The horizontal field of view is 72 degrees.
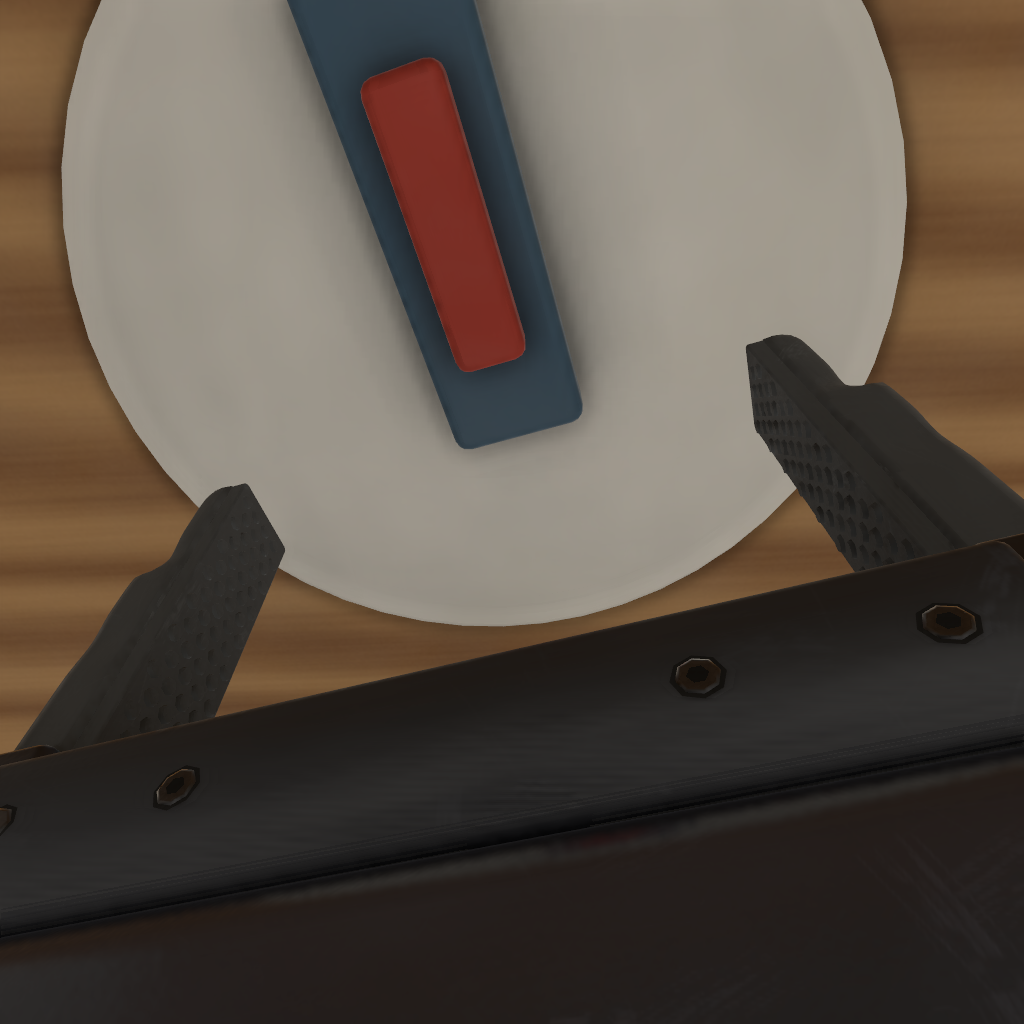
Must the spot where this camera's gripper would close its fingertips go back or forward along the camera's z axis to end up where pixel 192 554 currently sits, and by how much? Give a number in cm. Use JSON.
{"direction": "back", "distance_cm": 2.0}

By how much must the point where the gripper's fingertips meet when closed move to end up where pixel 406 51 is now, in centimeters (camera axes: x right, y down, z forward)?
(-2.3, -10.3, 2.1)

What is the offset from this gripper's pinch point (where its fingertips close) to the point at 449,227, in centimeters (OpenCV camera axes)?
(-1.3, -6.4, 3.4)

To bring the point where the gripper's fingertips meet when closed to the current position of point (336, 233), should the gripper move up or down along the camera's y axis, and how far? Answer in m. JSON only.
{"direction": "up", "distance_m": 0.075}

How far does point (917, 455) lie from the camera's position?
0.316ft

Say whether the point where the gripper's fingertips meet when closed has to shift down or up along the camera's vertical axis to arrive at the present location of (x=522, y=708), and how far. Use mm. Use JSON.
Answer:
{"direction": "down", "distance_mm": 30}

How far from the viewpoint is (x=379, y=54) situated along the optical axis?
177mm

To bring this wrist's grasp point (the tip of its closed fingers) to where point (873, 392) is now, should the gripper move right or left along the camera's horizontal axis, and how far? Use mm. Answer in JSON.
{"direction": "right", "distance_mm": 61}

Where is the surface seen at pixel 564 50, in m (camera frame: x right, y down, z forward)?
(0.015, -0.129, 0.195)

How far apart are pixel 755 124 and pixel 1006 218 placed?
0.332 feet

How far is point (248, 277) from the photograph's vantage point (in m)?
0.227

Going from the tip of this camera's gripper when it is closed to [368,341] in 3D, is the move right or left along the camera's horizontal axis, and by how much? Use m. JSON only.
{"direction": "left", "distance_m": 0.045}

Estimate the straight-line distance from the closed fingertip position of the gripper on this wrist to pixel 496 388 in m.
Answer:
0.074

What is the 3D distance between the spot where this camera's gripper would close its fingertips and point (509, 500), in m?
0.120

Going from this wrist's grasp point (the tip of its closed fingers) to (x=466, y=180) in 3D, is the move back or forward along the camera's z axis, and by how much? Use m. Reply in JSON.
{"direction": "forward", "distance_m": 0.028}

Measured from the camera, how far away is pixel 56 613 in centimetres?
32.3

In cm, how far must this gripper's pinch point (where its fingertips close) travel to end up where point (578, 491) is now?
12.2

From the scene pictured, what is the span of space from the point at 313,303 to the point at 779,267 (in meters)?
0.153

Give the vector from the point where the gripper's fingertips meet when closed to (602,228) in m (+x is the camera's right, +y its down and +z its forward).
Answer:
(0.032, -0.076, 0.064)

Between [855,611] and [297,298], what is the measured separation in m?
0.212
